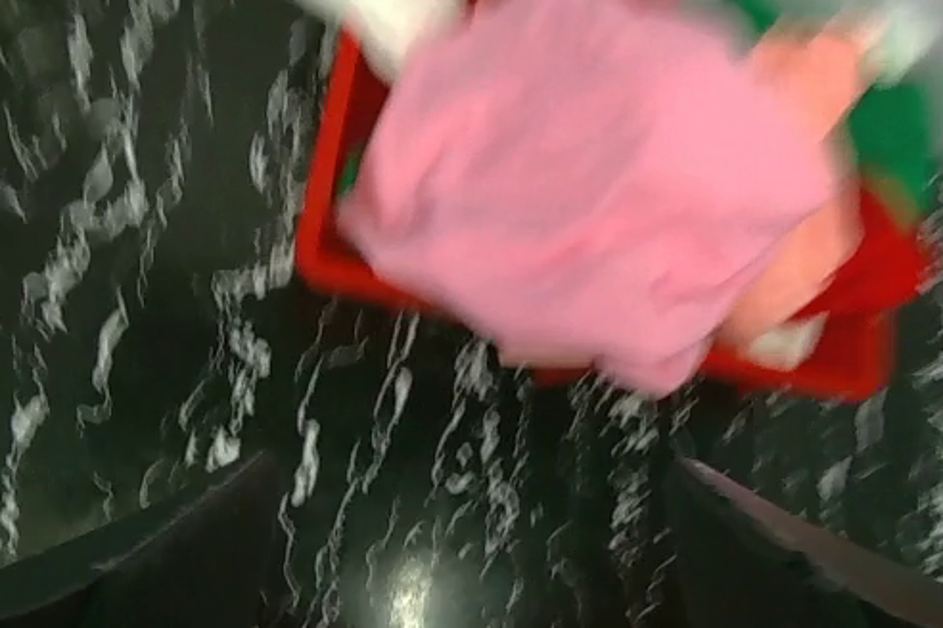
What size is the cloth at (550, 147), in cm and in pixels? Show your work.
Physical size ~ 29.4 cm
Edges: (422, 46), (737, 296)
Size in the image = sqrt((737 - 422)**2 + (296 - 46)**2) = 402 px
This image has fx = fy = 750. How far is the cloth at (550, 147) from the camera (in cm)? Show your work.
Distance = focal length * physical size / size in the image = 750 * 29.4 / 402 = 54.9 cm
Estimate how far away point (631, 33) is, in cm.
54.4
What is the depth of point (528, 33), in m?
0.54
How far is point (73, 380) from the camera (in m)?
0.50
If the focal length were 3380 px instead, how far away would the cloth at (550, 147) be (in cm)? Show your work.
Distance = focal length * physical size / size in the image = 3380 * 29.4 / 402 = 247.2 cm
